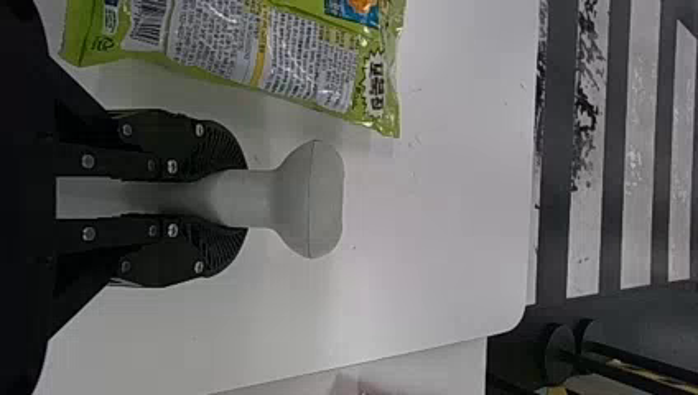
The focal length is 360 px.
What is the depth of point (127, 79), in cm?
22.7
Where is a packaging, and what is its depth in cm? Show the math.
Position in the image: (303, 50)
Edge pixels: (61, 51), (393, 68)
Size in the image = √((393 - 61)² + (68 - 51)²) = 332 px
True size ≈ 22.6 cm
Distance = focal length × true size / size in the image = 360 × 22.6 / 332 = 24.5 cm
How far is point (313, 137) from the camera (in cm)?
30.0
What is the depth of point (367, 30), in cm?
27.6
